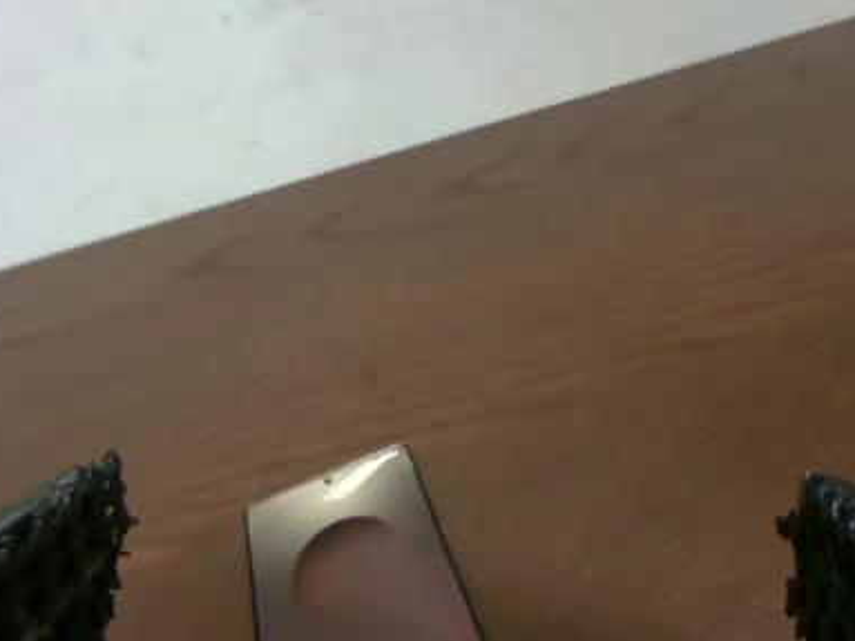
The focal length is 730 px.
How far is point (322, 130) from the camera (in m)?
0.604
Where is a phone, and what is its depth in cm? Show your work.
Pixel: (360, 595)
Edges: (256, 618), (444, 549)
Size in pixels = sqrt((444 - 256)^2 + (618 - 549)^2) = 200 px
Real size ≈ 7.5 cm
Distance from the camera = focal length * real size / size in pixels = 730 * 7.5 / 200 = 27.4 cm
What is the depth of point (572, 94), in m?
0.670
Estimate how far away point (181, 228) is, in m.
0.574
